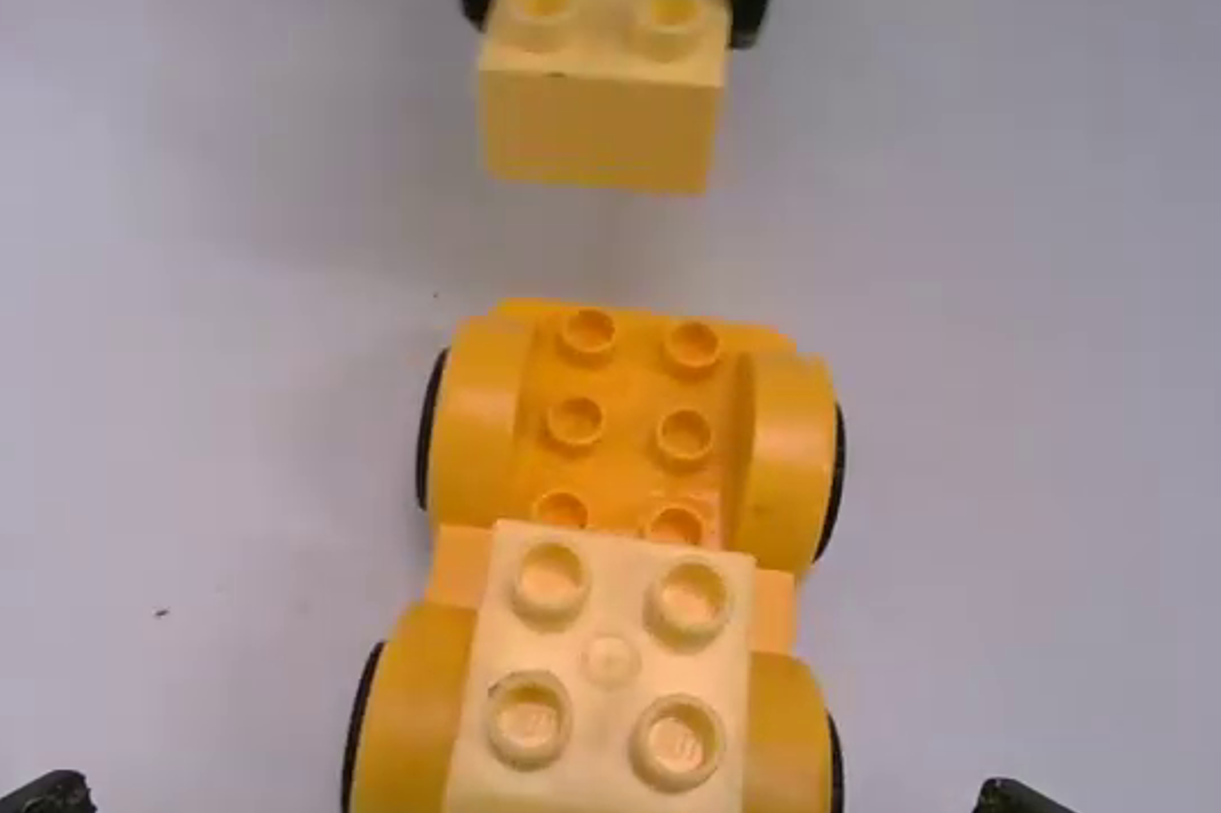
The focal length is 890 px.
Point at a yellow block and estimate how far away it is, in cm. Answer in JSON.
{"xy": [604, 48], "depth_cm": 11.3}
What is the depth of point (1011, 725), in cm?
13.5
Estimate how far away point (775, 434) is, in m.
0.12
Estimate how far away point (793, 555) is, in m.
0.12
